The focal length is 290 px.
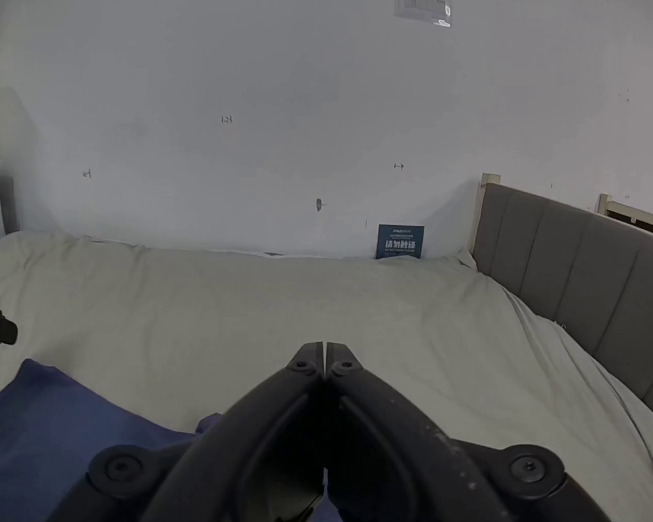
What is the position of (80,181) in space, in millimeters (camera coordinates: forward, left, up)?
(927, 1056, 294)

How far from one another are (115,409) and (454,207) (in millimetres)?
1148

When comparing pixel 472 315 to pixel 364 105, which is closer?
pixel 472 315

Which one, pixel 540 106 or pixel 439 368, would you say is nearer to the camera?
pixel 439 368

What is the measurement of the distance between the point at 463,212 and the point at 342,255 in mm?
499

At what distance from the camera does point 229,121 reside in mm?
888

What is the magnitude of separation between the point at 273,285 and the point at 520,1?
58.49 inches

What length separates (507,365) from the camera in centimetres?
47.9

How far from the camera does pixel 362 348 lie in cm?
56.0

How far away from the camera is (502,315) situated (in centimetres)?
63.5

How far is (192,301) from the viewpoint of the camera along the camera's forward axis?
0.666 meters

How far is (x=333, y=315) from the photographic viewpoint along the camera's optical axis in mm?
669

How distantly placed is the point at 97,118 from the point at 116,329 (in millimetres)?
905

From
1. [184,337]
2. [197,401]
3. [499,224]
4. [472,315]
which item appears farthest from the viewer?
[499,224]

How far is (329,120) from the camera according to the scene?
2.962 feet

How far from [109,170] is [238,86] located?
0.625m

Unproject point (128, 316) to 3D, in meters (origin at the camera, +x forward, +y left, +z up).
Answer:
(0.562, 0.443, -0.140)

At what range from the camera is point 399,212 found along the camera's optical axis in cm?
103.4

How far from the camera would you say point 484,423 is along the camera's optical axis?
1.213 feet

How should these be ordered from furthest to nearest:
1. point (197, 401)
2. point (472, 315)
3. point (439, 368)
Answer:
point (472, 315) → point (439, 368) → point (197, 401)

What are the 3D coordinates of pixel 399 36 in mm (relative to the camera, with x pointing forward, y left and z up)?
(791, -257, 773)

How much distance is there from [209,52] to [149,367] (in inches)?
38.42

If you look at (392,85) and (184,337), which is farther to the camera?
(392,85)
